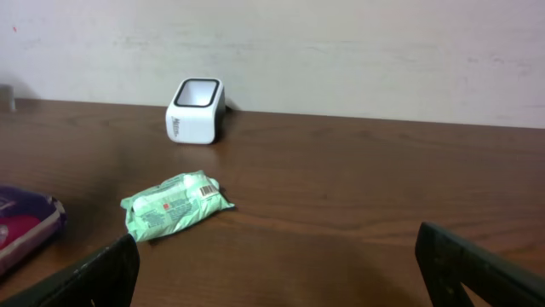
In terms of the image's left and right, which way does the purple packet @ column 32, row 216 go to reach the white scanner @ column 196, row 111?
right
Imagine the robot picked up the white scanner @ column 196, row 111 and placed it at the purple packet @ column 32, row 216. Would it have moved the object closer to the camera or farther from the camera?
closer
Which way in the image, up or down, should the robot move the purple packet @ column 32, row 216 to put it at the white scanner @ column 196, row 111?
up
